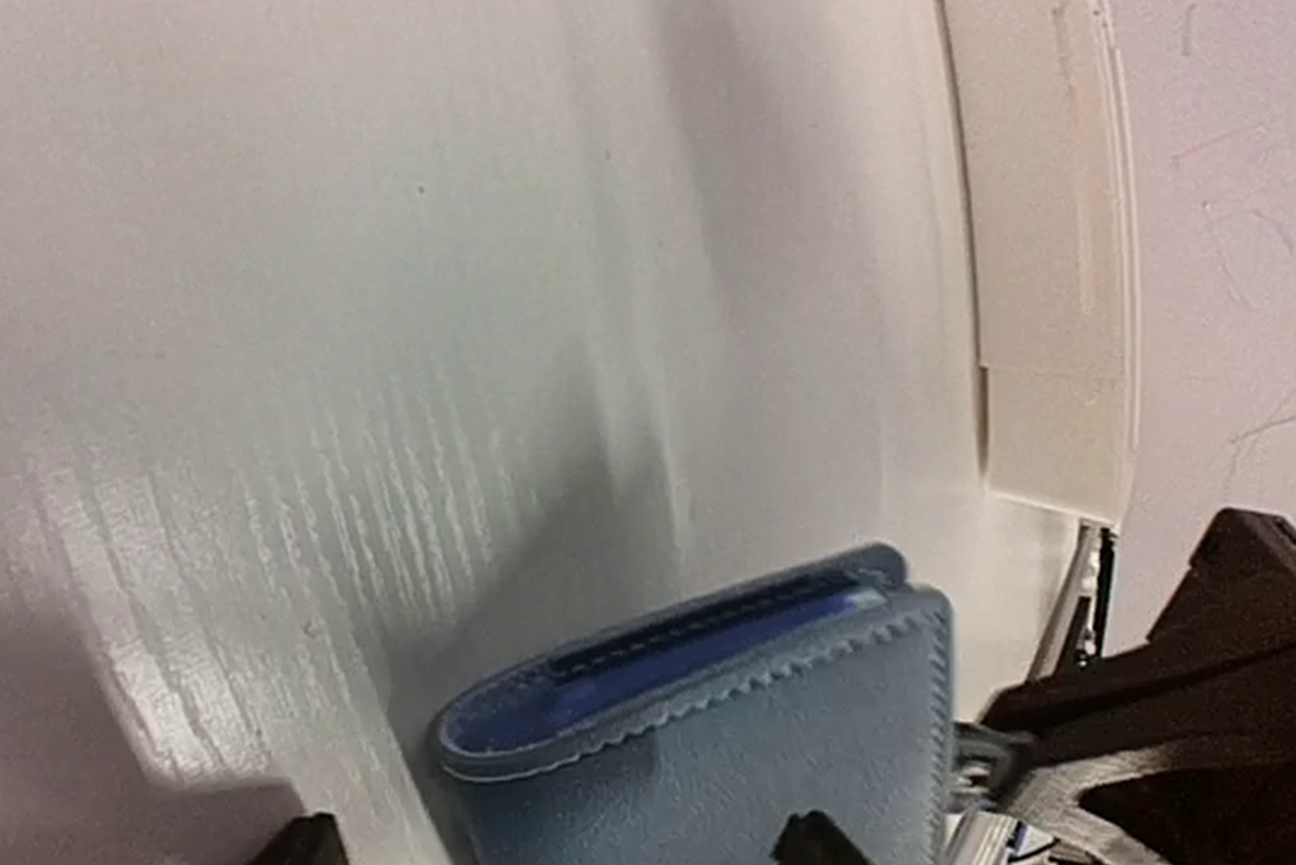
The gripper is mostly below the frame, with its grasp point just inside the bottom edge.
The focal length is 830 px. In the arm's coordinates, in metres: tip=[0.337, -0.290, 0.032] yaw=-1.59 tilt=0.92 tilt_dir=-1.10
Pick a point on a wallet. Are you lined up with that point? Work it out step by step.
Wallet: pixel (633, 766)
Going straight down, the gripper lands at: (496, 835)
Offset right in the image: about 0.015 m
Offset up in the image: about 0.008 m
Image right, in the arm's axes = (cos(yaw), sin(yaw)) = (cos(-1.59), sin(-1.59)) = (-0.019, -1.000)
Image up, in the arm's axes = (-sin(yaw), cos(yaw)) = (1.000, -0.019)
Move = offset right * image right + offset up * image up = 0.015 * (-0.019, -1.000) + 0.008 * (1.000, -0.019) = (0.008, -0.015) m
New position = tip + move = (0.337, -0.290) + (0.008, -0.015) = (0.345, -0.305) m
Length of the move = sqrt(0.008^2 + (-0.015)^2) = 0.017 m
Lined up (within 0.02 m)? 0.017 < 0.02, so yes
